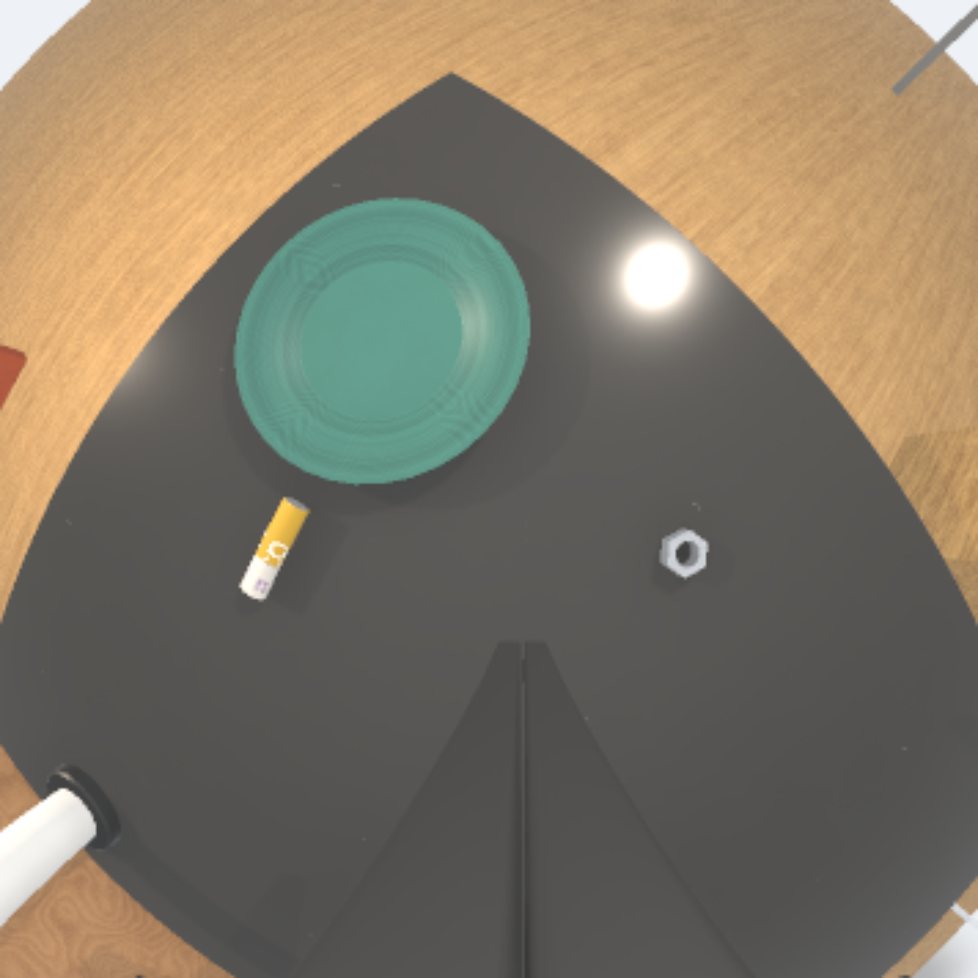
Is the fingertip distance to the plate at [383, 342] shorter than 390mm? Write 1 for yes and 0 for no.
Answer: 1
Tell me how much farther the gripper must advance to line up with the nut. (Unit: millimetres)
Answer: 166
gripper-frame offset to pixel [331, 798]? (Unit: millimetres) Use signs: + is right and up and forward.
Answer: [-137, -234, 85]
How far apart sideways are the gripper tips and the battery, and in what direction? (Unit: millimetres) Positive means right.
Answer: -149
right of the claw: the nut? Write 1 for yes and 0 for no.
Answer: 1
